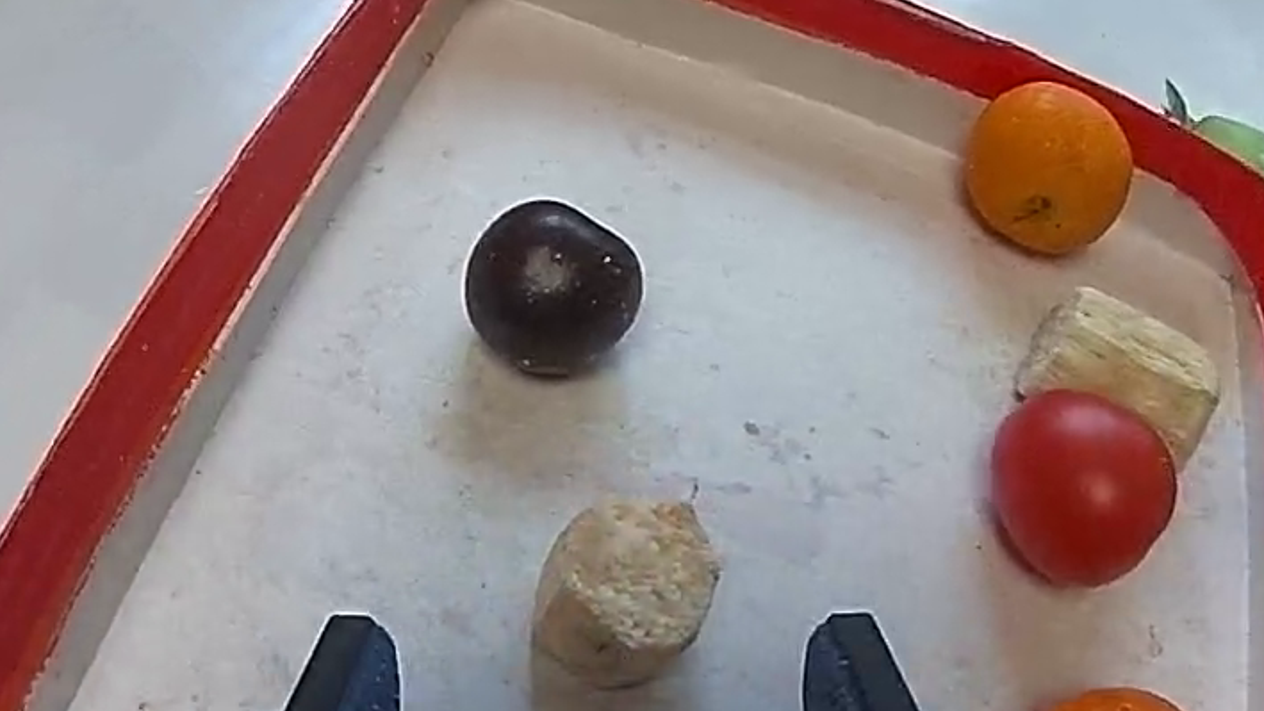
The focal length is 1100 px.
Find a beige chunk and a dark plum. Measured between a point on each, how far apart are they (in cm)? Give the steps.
Beige chunk: pixel (628, 578), depth ≈ 14.8 cm
Dark plum: pixel (548, 280), depth ≈ 17.1 cm
Difference in the image plane ≈ 4.4 cm
Depth difference = 17.1 − 14.8 = 2.3 cm
Distance = √(difference in the image plane² + depth difference²) = √(4.4² + 2.3²) = 5.0 cm
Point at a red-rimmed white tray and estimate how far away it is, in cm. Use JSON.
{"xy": [291, 401], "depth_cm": 17.4}
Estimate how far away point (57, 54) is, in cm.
19.1
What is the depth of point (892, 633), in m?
0.17
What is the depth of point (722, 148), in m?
0.22
